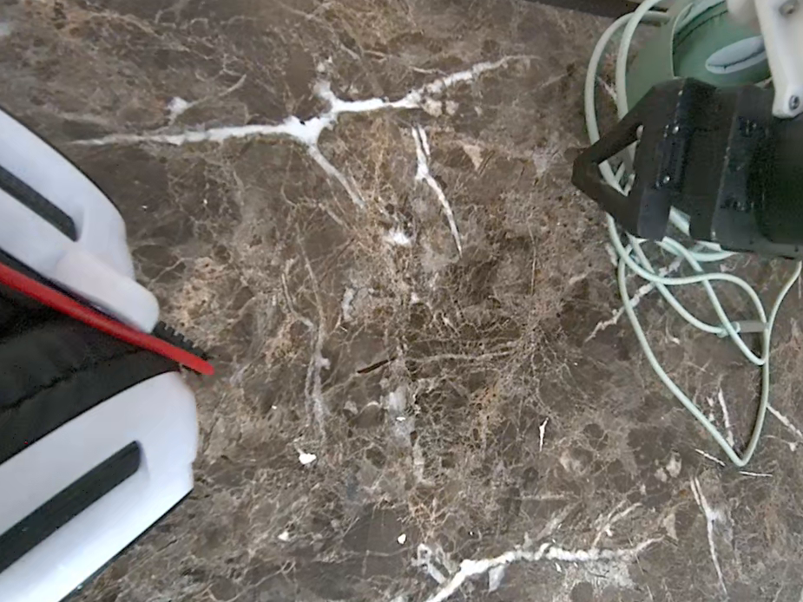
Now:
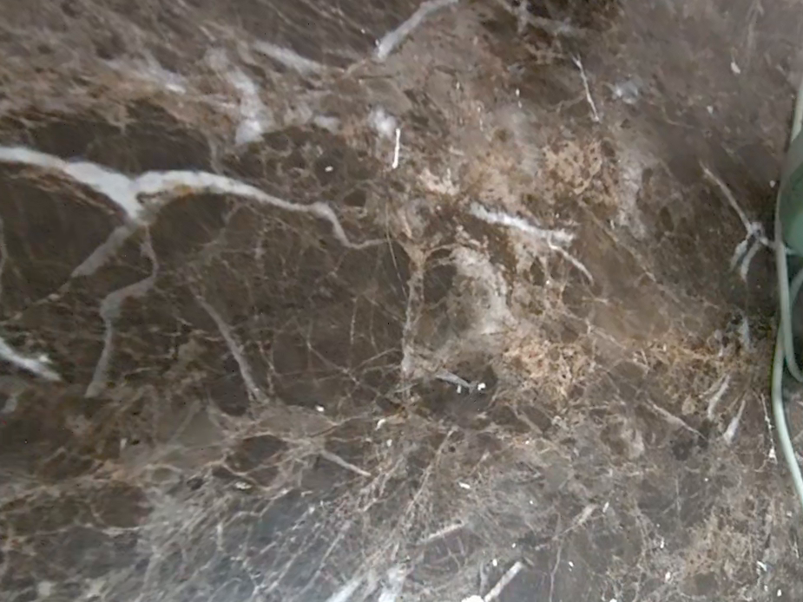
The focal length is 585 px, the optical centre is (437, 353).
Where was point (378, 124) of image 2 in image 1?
out of view
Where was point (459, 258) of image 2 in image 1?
out of view
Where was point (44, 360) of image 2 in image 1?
out of view
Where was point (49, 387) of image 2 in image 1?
out of view
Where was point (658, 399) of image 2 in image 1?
out of view
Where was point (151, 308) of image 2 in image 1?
out of view
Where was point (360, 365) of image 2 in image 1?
out of view
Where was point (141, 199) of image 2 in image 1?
out of view
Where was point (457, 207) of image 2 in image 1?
out of view
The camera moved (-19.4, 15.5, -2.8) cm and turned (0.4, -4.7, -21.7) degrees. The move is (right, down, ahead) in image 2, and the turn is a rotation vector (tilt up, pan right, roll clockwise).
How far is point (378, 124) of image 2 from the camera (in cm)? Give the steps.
Same point in image 1: out of view, so can't triangulate
Estimated depth ≈ 18.9 cm
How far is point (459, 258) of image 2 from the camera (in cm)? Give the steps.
Same point in image 1: out of view, so can't triangulate
Estimated depth ≈ 20.2 cm
